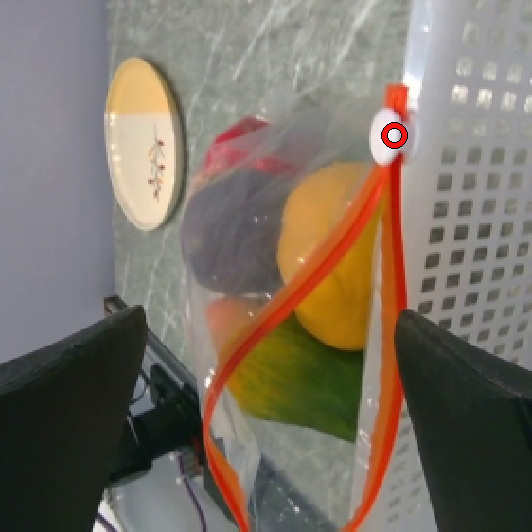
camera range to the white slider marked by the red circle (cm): 15
